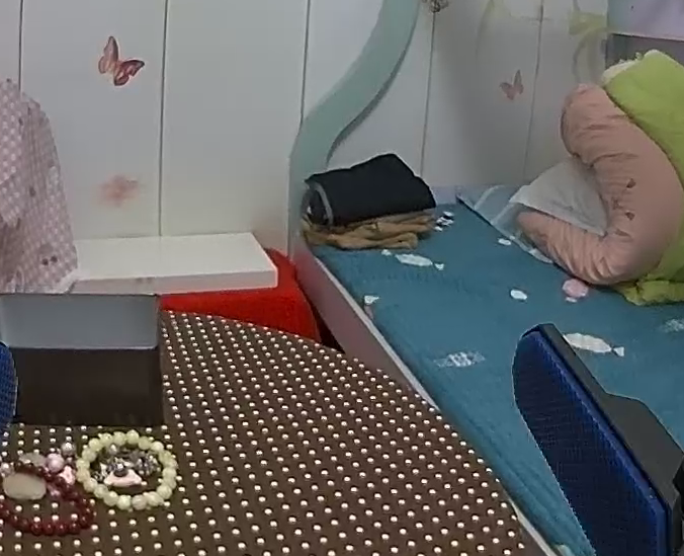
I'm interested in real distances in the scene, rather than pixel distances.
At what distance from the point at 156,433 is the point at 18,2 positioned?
1454 mm

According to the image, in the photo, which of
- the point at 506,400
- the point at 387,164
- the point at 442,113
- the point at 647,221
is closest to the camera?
the point at 506,400

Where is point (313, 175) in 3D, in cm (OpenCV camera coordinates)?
(-8.2, -29.3, 178.5)

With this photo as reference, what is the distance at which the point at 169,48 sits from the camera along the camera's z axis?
1581 mm

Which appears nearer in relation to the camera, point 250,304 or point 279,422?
point 279,422

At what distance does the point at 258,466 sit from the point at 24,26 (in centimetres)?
149.5

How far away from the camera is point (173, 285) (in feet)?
4.958

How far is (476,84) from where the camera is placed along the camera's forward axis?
1914mm

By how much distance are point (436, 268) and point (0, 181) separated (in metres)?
1.038

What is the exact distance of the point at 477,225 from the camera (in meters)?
1.876

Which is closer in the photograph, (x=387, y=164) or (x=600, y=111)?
(x=600, y=111)

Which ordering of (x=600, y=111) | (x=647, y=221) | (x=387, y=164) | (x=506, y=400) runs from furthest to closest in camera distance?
(x=387, y=164)
(x=600, y=111)
(x=647, y=221)
(x=506, y=400)

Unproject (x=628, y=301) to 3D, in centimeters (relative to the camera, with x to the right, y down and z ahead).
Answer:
(69.4, 7.9, 140.7)

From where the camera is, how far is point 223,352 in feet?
1.860

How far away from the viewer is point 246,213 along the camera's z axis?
1835 mm

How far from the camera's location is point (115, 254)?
63.15 inches

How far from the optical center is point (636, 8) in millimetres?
1905

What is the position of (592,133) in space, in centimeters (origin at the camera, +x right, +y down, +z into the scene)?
(67.1, -35.4, 153.5)

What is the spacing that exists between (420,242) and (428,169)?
1.138ft

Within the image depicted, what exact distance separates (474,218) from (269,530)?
65.71 inches

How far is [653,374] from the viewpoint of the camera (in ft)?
3.619

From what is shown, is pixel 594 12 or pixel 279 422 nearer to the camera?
pixel 279 422

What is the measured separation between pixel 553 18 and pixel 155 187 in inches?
56.06
